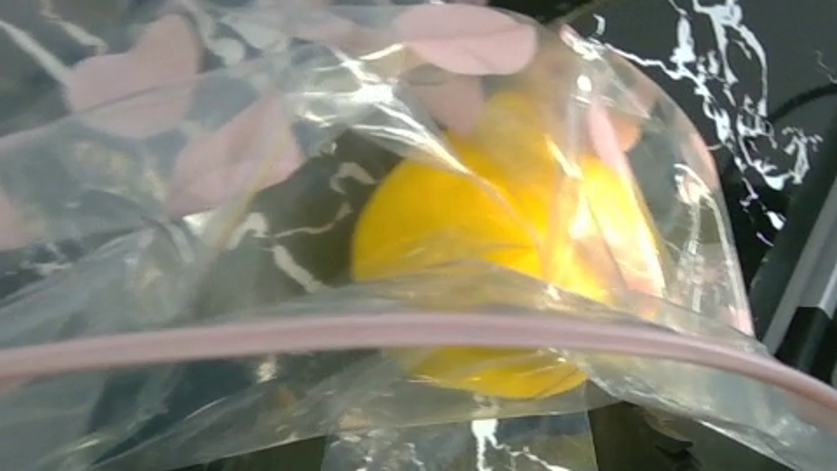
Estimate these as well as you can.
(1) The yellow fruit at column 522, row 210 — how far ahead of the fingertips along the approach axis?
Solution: 3.9 cm.
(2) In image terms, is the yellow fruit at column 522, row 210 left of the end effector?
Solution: No.
